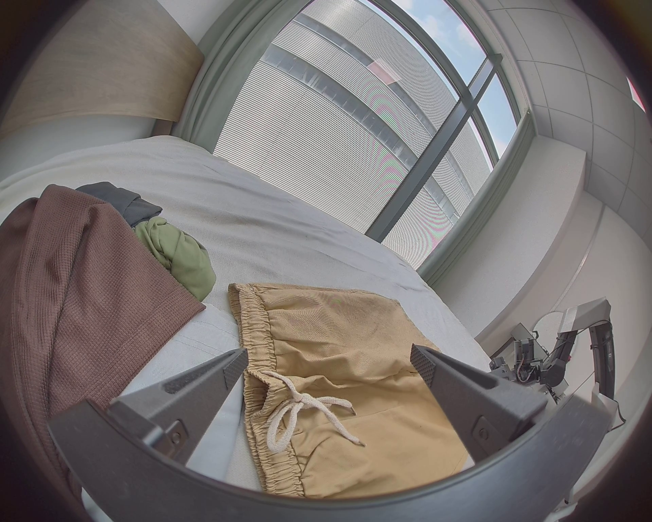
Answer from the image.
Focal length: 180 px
Prompt: How far into the scene is pixel (417,117), counting from the camera?
Response: 104.0 cm

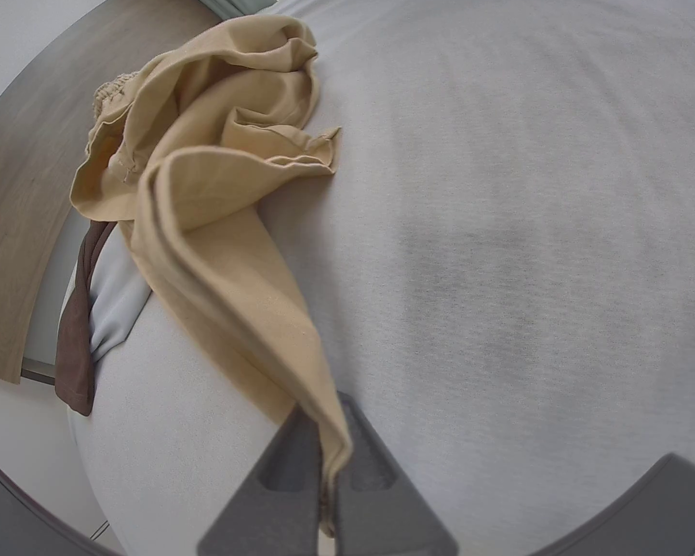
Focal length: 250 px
Prompt: How far into the scene is pixel (292,71), counting from the camera?
Response: 13.3 cm

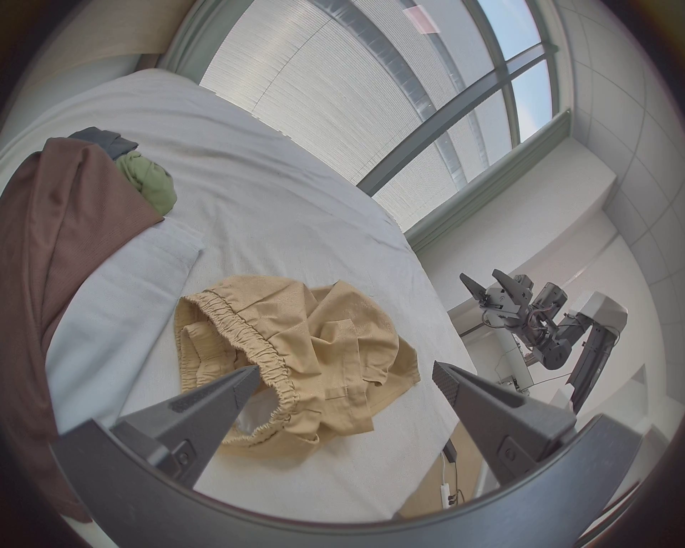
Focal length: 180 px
Prompt: How far into the scene is pixel (455,320), counting from the camera?
Response: 222.0 cm

